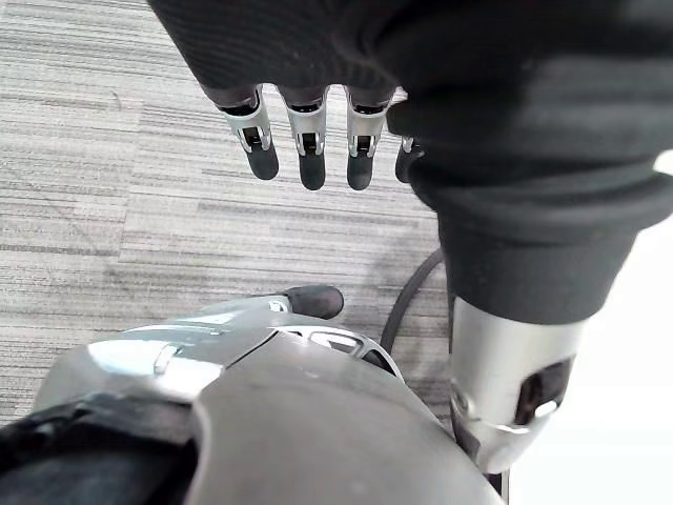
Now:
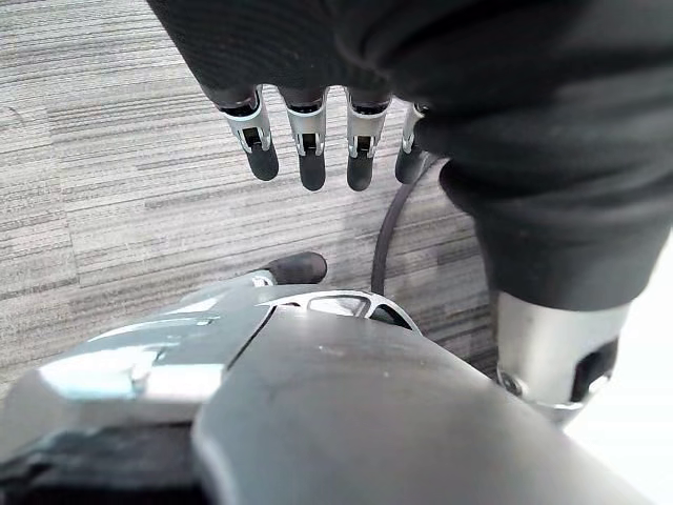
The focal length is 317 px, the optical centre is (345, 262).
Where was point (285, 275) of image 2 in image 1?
[301, 304]
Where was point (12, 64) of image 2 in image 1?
[127, 58]
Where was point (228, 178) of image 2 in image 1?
[277, 200]
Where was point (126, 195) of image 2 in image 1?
[185, 191]
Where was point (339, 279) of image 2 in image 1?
[351, 322]
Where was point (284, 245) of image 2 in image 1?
[309, 274]
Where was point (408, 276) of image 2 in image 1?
[421, 340]
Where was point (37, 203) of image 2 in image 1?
[108, 178]
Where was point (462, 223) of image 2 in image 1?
hidden
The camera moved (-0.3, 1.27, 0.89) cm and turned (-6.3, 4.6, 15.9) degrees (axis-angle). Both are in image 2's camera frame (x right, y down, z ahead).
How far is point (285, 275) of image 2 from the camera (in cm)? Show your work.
Match in image 1: (301, 304)
Lens distortion: small
With the camera's turn undone = (301, 304) rotated by (6.3, -4.6, -15.9) degrees = (284, 284)
Shift in y = 284 - 275 = 9 px, too small to triangulate
Estimated depth ≈ 53.3 cm
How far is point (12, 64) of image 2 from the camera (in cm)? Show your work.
Match in image 1: (127, 58)
Lens distortion: too large to triangulate
Estimated depth ≈ 50.7 cm
